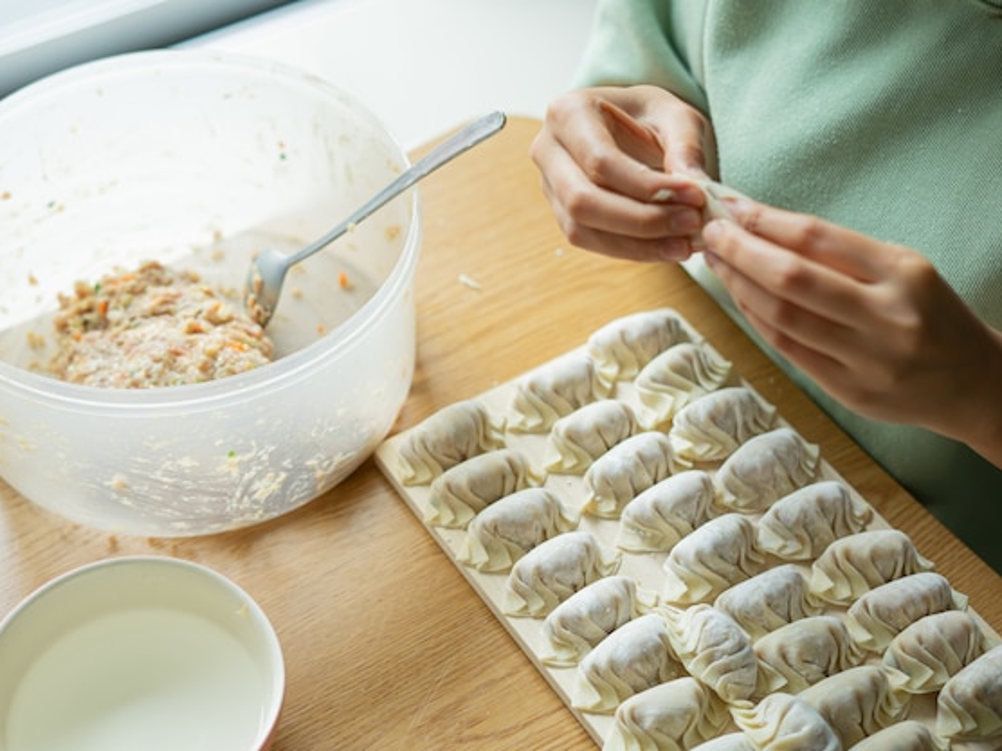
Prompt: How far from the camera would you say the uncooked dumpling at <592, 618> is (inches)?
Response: 39.5

